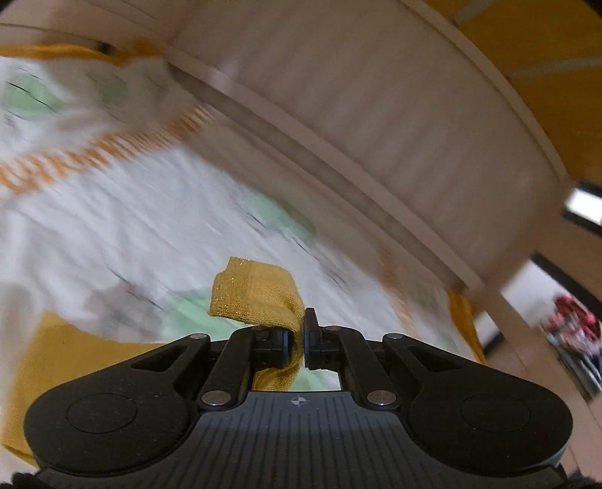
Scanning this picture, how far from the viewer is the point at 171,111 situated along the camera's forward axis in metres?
0.714

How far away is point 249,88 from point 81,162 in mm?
738

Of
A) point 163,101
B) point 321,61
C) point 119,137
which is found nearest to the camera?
point 119,137

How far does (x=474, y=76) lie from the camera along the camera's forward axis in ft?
2.598

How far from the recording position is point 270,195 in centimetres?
77.3

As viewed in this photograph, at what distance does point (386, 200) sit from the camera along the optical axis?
3.278 ft

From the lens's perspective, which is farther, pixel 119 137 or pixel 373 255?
pixel 373 255

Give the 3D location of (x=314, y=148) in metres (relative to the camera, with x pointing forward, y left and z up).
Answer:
(0.946, -0.059, 0.370)

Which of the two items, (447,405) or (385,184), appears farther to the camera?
(385,184)

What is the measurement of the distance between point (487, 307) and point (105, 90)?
4.982 ft

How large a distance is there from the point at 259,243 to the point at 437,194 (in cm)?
81.5

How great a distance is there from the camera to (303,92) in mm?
895

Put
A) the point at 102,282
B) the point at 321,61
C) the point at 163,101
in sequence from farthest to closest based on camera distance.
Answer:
the point at 321,61 → the point at 163,101 → the point at 102,282

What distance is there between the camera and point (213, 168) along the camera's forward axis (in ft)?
2.242

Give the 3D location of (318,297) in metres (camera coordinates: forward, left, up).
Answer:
(0.501, -0.038, -0.082)

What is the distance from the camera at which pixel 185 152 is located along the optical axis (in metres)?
0.628

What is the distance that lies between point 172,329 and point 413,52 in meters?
1.148

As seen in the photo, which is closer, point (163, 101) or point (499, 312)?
point (163, 101)

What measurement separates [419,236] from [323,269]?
61.8 cm

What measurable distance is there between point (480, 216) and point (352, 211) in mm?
594

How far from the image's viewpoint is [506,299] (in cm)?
93.3

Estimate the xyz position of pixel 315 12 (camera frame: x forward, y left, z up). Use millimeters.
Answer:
(758, -64, 898)

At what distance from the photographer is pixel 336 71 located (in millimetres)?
857
